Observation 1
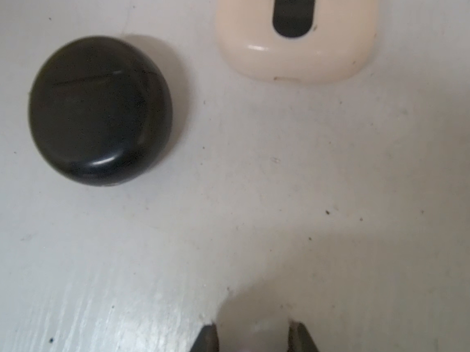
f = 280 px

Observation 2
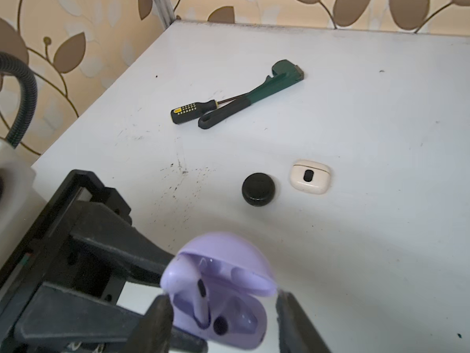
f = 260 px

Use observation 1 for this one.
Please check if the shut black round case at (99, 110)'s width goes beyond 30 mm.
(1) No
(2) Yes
2

